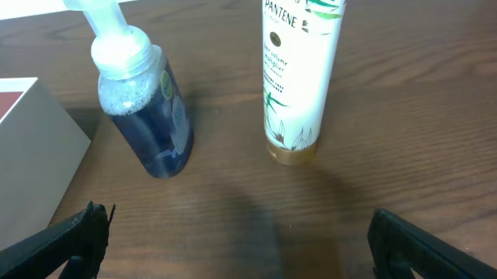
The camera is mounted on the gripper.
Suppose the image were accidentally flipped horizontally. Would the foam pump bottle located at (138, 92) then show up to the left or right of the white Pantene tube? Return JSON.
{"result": "right"}
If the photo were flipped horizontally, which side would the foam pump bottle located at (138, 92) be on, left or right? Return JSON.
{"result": "right"}
